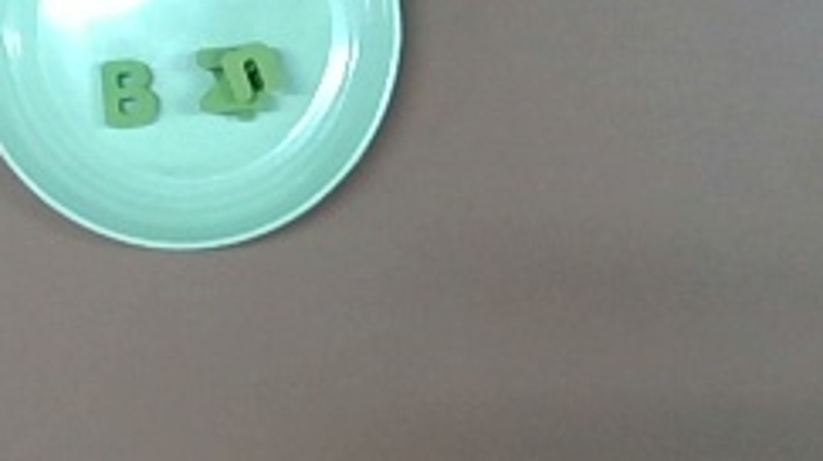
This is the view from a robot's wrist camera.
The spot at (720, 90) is 0.0 centimeters above the table.
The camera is 63.0 centimeters above the table.
